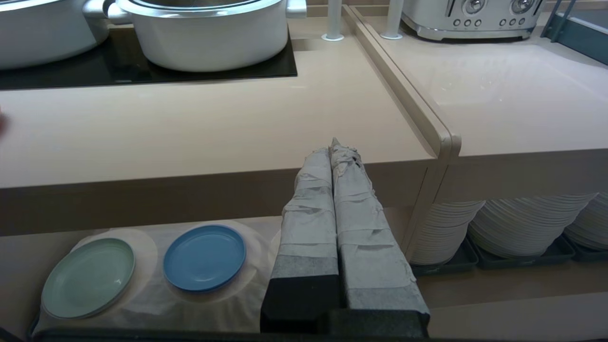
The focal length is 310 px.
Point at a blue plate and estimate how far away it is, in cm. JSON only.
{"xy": [205, 254], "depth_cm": 74.6}
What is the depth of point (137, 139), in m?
0.43
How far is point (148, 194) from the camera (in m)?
0.38
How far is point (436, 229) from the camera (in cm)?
68.8
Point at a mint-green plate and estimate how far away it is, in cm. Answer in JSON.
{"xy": [87, 280], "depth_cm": 70.1}
